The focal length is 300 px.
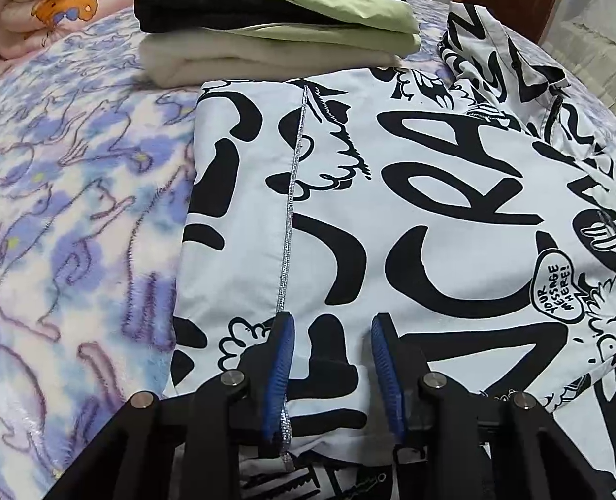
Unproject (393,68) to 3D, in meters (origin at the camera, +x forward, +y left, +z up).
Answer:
(0.233, -0.076, 0.166)

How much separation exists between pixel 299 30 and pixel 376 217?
0.187m

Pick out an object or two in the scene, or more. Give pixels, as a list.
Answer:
- purple floral blanket (48, 233)

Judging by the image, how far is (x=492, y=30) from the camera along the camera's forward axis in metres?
0.260

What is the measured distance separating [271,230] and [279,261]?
0.015 m

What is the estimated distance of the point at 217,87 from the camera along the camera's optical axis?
0.176 meters

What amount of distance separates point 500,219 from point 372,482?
15.3cm

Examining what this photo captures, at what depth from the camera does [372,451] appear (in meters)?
0.088

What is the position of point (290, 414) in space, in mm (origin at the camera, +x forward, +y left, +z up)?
(88, 6, -53)

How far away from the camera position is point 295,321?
0.117 m

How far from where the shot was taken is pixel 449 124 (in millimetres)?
188

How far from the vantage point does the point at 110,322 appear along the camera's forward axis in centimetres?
12.1

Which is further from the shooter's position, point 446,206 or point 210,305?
point 446,206

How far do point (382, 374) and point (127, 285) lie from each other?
0.125 m

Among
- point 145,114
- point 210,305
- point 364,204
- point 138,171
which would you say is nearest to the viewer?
point 210,305

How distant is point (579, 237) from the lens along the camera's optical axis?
5.49 inches

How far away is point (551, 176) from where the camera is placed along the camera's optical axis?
0.169 meters

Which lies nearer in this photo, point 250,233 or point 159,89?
point 250,233
